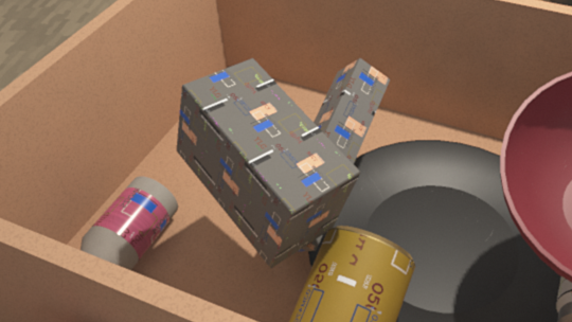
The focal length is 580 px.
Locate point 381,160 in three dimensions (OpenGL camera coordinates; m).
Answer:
(0.100, 0.001, -0.596)

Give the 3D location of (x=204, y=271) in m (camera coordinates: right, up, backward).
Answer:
(-0.073, -0.100, -0.536)

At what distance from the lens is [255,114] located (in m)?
0.41

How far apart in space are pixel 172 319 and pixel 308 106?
1.304 ft

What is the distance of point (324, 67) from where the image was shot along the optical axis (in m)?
0.67

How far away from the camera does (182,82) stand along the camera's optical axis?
0.67 meters

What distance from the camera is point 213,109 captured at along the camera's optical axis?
409 mm

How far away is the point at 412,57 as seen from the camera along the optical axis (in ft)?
1.99

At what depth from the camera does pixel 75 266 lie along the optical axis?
13.68 inches

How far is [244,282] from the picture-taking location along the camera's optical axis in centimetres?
52.5

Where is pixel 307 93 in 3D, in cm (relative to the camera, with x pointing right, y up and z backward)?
(2.7, 8.2, -70.1)

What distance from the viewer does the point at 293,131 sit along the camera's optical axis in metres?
0.41

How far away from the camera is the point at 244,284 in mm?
524
